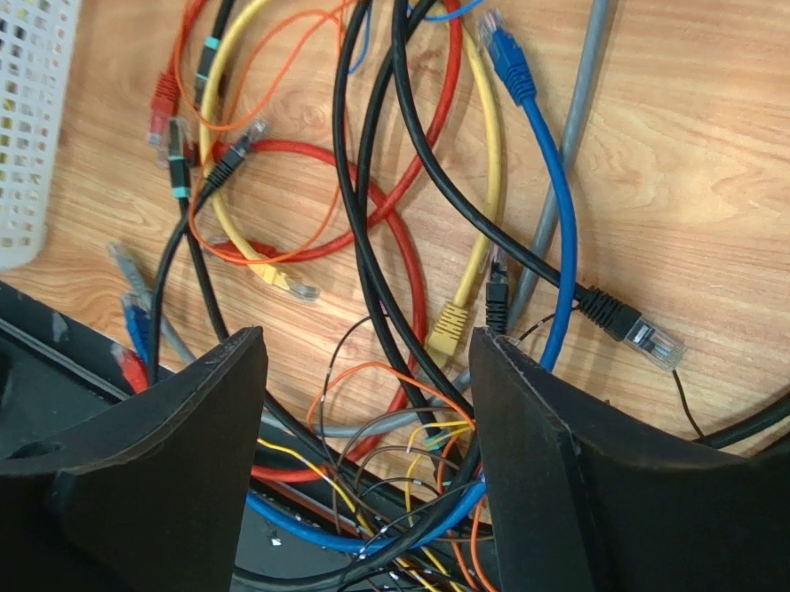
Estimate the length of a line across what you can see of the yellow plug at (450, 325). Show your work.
Real span ≈ 2.7 cm
Edge pixels: (434, 358), (460, 307)
Span in pixels = √((460 − 434)² + (358 − 307)²) = 57 px
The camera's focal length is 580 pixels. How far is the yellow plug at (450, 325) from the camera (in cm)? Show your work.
Depth = focal length × real span ÷ span in pixels = 580 × 2.7 ÷ 57 = 27.5 cm
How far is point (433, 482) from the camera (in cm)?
26.9
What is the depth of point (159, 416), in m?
0.088
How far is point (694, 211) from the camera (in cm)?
22.4
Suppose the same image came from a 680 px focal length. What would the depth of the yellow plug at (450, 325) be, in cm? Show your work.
Depth = focal length × real span ÷ span in pixels = 680 × 2.7 ÷ 57 = 32.2 cm
